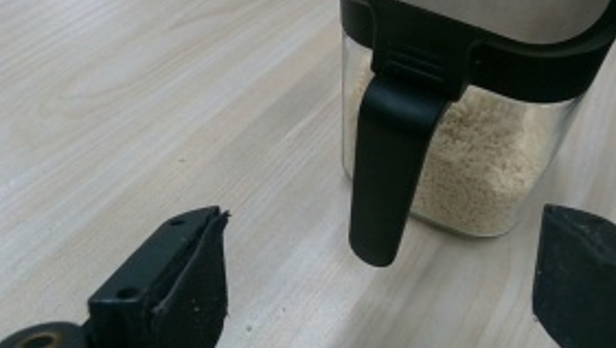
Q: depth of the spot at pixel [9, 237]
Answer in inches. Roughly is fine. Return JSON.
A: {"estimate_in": 7}
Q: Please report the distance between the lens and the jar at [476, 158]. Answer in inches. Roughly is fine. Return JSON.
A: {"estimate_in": 6}
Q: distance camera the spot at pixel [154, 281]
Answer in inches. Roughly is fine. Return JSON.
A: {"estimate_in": 3}
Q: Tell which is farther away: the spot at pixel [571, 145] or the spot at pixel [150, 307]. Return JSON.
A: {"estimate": "spot at pixel [571, 145]"}
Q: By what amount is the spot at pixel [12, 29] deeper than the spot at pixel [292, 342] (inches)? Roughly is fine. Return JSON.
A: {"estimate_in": 5}
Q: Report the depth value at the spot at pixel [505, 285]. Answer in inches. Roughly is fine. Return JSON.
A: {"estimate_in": 6}
